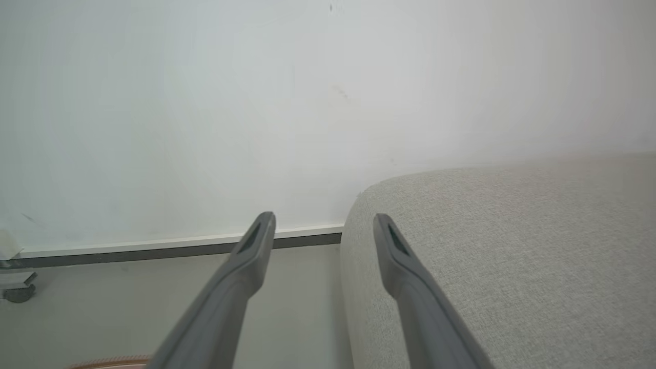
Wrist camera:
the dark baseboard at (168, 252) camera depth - 0.75 meters
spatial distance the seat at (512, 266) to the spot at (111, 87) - 0.74 meters
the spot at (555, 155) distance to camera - 0.65 meters
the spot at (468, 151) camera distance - 0.63 meters
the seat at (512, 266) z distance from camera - 0.22 meters
